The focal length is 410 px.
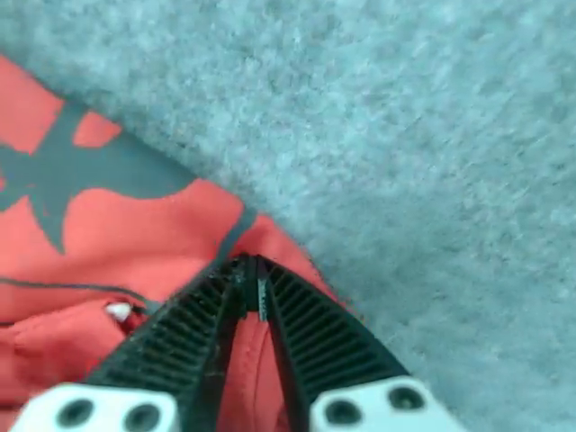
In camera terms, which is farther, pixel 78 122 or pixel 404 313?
pixel 404 313

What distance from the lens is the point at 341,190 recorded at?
0.113 m

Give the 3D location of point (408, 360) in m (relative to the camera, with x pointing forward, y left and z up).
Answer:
(0.138, -0.042, -0.050)

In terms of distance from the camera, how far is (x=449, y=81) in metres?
0.103

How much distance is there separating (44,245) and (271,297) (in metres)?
0.059

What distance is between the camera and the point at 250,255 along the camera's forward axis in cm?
11.8

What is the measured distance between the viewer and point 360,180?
0.367ft

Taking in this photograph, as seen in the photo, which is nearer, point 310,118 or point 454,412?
point 310,118

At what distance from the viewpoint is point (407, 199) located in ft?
0.376

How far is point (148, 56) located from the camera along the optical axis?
0.098 meters

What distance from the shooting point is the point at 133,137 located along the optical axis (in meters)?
0.103

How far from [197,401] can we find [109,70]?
0.078 meters

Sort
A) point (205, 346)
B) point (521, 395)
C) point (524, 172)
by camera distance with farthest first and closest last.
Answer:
1. point (521, 395)
2. point (524, 172)
3. point (205, 346)

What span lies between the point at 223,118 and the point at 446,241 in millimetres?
73

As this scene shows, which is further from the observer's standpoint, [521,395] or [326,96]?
[521,395]

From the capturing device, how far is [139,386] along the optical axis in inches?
3.17

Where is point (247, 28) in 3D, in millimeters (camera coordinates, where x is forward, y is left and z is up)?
(97, 8, 43)

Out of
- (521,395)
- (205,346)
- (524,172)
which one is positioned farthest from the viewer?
(521,395)

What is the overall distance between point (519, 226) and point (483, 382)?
0.060 meters

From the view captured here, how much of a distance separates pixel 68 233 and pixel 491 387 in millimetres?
145

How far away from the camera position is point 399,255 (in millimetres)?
122

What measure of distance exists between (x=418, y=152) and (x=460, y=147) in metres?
0.011

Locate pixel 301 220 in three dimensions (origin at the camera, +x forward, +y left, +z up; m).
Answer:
(0.116, -0.005, -0.003)
